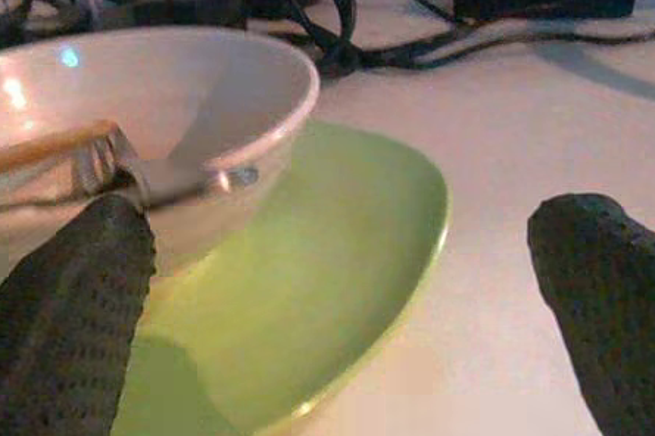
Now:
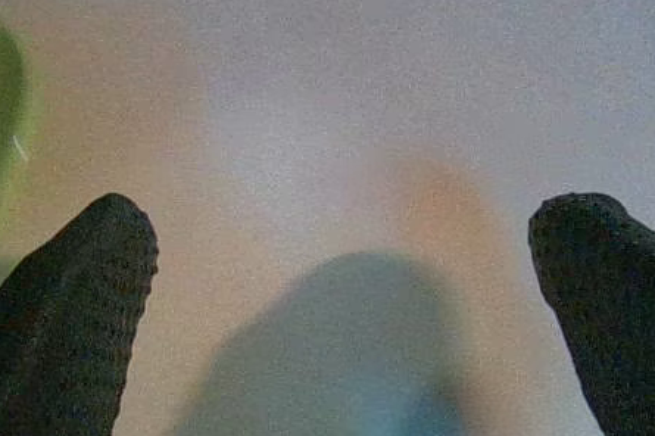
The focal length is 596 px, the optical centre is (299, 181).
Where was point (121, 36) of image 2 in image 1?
[455, 162]
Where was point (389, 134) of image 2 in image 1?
hidden
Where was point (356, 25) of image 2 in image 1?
[622, 171]
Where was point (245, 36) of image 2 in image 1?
[540, 169]
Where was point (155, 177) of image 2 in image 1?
[492, 239]
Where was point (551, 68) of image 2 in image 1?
out of view
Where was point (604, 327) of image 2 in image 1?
on the gripper
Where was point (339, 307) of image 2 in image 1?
hidden
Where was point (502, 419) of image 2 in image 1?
out of view
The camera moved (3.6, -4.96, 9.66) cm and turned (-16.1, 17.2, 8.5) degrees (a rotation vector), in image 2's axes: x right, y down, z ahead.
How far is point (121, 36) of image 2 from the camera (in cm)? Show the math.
Same point in image 1: (455, 162)
Lens distortion: small
Corrected for the turn = (455, 162) rotated by (16.1, -17.2, -8.5) degrees = (258, -19)
Disparity in x = 258 - 121 = 137 px
Pixels from centre = 258 - 299 = -41 px
Depth = (focal length * move right - pixels from centre * move ahead) / disparity = (596 * 3.6 - (-41) * 9.66) / 137 = (2145.6 - (-396.06)) / 137 = 2541.66 / 137 = 18.6 cm
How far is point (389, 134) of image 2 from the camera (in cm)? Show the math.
Same point in image 1: hidden, so can't triangulate
Depth by eye: about 15.2 cm
